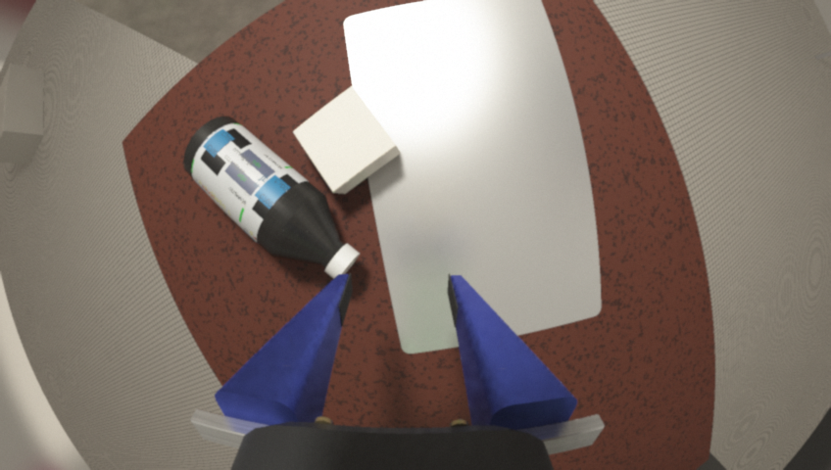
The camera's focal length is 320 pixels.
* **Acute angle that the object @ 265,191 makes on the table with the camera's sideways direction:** 38°
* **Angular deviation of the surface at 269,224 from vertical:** 85°
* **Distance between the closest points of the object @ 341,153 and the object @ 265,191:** 1 centimeter
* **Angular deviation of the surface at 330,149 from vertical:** 90°
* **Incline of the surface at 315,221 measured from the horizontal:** 52°
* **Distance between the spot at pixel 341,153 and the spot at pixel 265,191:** 7 centimeters
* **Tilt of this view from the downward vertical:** 7°
